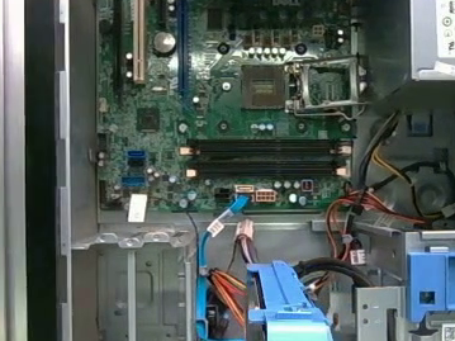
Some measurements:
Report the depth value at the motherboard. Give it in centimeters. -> 48.3 centimeters.
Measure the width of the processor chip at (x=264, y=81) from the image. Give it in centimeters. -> 4.1 centimeters.
